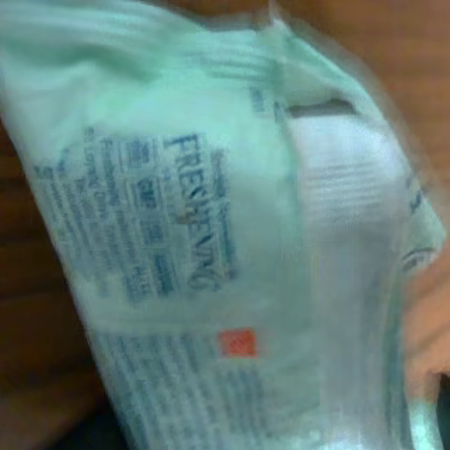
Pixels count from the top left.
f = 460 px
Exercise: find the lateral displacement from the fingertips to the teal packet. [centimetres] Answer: 0.4 cm to the left
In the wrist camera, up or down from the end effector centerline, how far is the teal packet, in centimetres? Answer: 4.5 cm up
